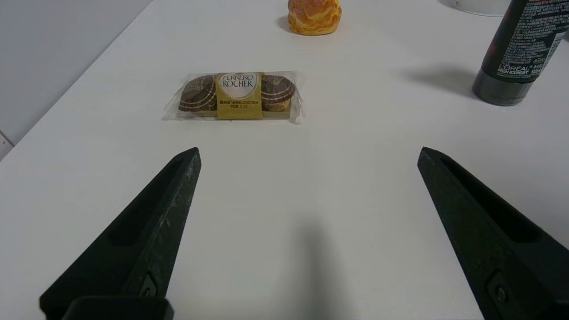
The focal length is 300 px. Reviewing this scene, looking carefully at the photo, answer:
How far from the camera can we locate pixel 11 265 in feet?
0.755

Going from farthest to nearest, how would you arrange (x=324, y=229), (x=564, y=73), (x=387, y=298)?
(x=564, y=73) → (x=324, y=229) → (x=387, y=298)

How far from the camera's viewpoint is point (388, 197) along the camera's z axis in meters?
0.262

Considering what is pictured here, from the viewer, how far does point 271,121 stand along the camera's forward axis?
0.341 m

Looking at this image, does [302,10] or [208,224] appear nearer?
[208,224]

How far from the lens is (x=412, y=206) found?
0.255 meters

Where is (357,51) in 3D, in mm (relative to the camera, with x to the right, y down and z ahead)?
(109, -163, 448)

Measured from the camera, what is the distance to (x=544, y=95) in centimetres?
35.5

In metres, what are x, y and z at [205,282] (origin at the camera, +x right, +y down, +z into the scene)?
(-0.058, 0.090, 0.218)

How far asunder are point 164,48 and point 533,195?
51.1 centimetres

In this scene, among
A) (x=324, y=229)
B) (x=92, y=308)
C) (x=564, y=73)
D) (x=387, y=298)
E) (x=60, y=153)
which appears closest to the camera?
(x=92, y=308)

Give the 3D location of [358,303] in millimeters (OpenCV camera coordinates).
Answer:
(50, 97, 203)

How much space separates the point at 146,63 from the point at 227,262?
35.3cm

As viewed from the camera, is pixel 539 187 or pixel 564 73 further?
pixel 564 73

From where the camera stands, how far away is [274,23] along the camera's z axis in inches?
21.13

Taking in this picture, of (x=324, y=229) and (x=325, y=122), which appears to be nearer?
(x=324, y=229)

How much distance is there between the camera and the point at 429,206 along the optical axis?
0.254 m

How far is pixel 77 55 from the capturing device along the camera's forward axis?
0.428 meters

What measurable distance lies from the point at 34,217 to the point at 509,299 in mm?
334

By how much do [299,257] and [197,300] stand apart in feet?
0.258

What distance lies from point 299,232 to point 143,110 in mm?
250

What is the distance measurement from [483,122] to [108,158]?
1.315 ft

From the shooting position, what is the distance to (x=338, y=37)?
0.487 metres
